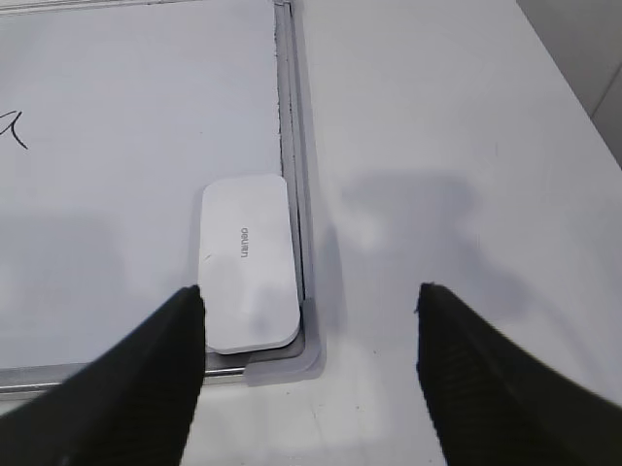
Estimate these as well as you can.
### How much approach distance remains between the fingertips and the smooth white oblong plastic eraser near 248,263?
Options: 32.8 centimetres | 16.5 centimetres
16.5 centimetres

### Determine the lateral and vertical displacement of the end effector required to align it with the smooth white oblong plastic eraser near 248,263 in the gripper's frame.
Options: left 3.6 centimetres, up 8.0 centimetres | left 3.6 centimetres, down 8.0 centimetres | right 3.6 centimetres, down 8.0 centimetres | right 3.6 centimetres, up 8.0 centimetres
left 3.6 centimetres, down 8.0 centimetres

